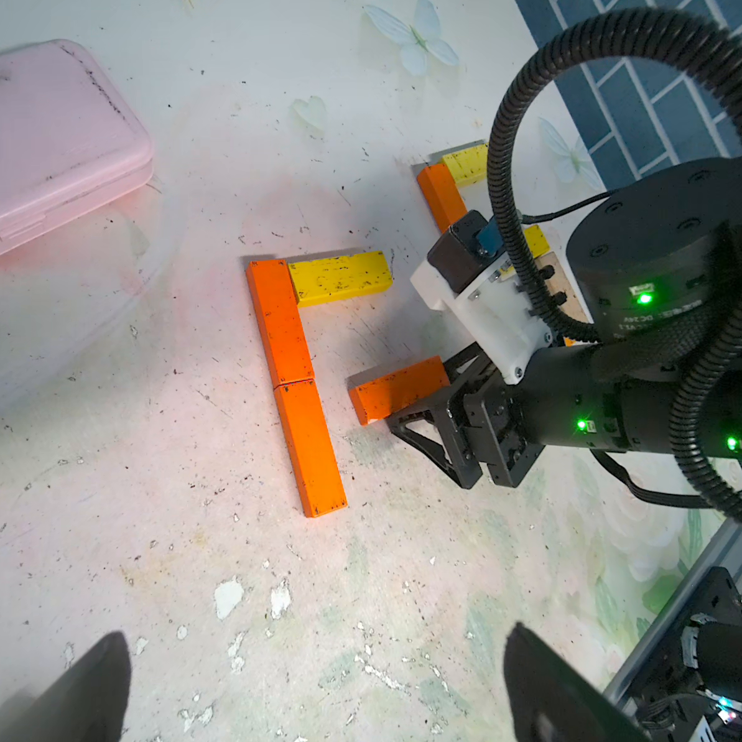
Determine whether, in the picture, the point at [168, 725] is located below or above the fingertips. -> below
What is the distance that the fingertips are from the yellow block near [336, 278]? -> 0.272 m
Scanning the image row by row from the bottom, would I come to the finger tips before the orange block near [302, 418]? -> yes
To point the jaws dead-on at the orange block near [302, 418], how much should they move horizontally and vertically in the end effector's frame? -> left: 0.009 m; down: 0.057 m
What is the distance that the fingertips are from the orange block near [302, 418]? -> 0.203 m
